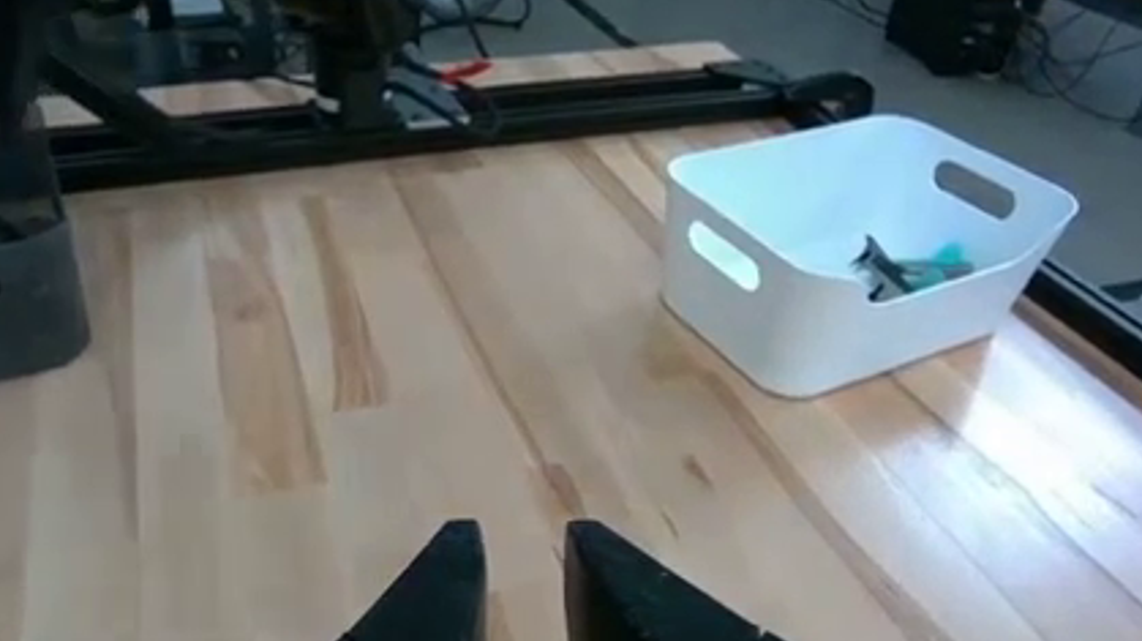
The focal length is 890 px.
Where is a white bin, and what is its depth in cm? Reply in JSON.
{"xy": [780, 200], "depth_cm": 55.1}
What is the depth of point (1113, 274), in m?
2.25
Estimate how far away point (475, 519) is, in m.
0.41
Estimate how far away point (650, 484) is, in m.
0.42
